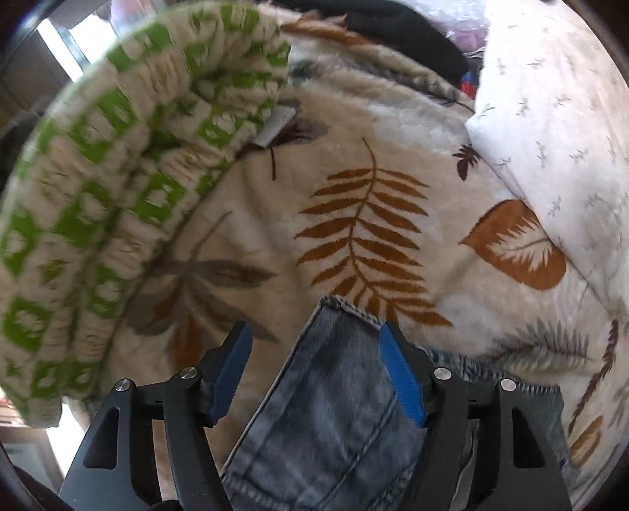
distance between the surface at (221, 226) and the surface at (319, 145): 11cm
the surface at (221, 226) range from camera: 18cm
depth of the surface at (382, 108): 21cm
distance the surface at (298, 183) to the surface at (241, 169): 6cm
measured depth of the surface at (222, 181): 20cm
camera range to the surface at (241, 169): 20cm
